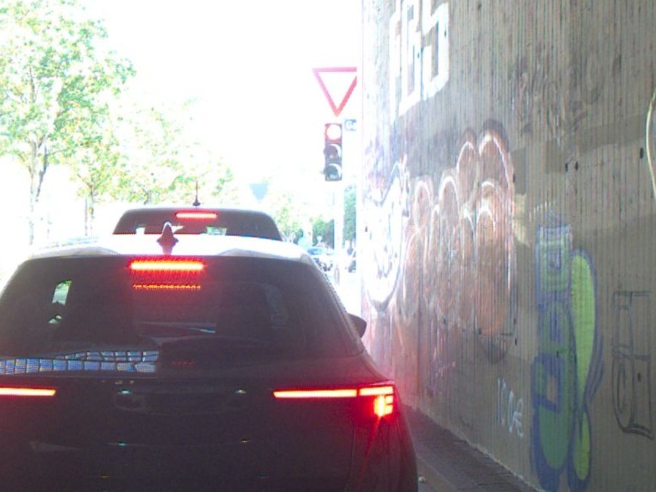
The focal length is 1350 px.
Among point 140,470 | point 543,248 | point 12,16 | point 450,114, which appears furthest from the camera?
point 12,16

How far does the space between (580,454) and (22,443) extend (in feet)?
13.1

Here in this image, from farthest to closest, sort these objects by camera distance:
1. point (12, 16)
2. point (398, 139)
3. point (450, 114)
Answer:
point (12, 16)
point (398, 139)
point (450, 114)

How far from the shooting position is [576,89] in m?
7.57

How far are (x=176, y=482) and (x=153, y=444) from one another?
0.13 meters

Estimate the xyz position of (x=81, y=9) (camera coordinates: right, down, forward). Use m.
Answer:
(-10.59, -9.70, 57.52)

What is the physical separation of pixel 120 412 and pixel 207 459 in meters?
0.31

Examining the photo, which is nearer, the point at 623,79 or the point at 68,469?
the point at 68,469

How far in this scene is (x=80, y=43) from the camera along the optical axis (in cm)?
5329

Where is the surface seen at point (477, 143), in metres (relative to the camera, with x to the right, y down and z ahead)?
(1.09, -0.71, 10.00)

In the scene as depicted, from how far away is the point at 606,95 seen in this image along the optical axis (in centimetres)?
719

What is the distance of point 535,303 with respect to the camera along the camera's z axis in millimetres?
8433

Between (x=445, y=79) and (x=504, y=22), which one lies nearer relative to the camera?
(x=504, y=22)

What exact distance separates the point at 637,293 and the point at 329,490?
2.71 m

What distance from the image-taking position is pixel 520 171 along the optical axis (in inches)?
346

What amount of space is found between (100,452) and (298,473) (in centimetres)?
63

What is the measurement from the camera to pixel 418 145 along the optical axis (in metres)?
12.3

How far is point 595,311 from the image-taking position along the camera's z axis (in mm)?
7217

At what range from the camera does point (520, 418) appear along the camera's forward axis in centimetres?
874

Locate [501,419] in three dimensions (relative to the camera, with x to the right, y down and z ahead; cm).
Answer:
(117, 113, 931)

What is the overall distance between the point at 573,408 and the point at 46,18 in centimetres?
4873

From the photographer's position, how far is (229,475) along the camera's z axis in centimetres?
420

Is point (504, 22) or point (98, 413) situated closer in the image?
point (98, 413)
